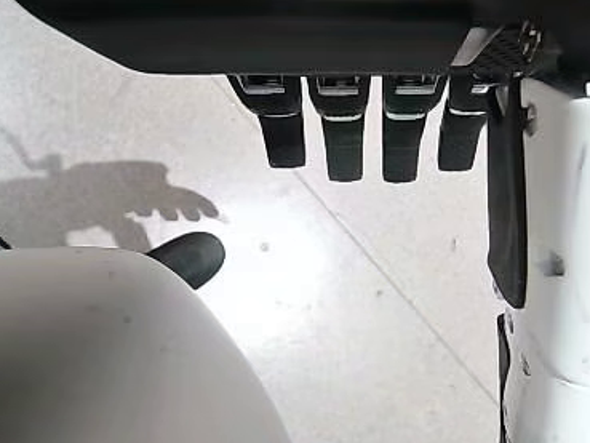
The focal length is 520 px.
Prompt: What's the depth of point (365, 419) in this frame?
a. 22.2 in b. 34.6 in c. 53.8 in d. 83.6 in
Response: b.

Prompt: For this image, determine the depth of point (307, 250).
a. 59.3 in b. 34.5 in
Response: b.

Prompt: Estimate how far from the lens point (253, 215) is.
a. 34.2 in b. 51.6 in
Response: a.

